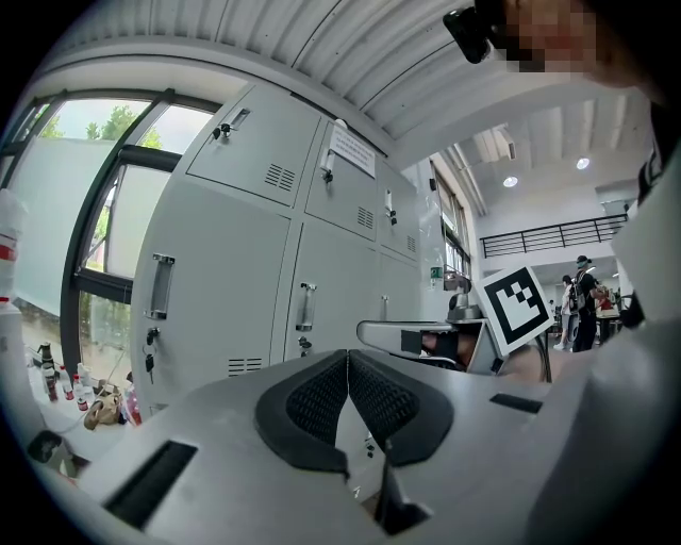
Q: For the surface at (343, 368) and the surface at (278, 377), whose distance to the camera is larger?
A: The surface at (343, 368).
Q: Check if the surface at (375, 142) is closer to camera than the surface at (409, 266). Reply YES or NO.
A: NO.
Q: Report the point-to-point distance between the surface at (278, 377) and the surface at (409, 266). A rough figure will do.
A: 66 cm.
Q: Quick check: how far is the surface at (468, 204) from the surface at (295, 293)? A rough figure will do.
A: 655 cm.
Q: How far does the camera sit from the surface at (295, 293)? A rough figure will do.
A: 35 cm.
